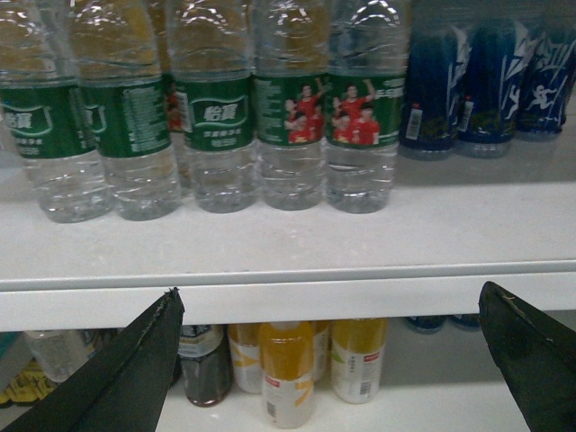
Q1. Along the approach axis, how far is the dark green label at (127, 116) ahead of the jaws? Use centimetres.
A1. 20.1 centimetres.

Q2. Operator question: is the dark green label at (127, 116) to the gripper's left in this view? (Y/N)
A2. Y.

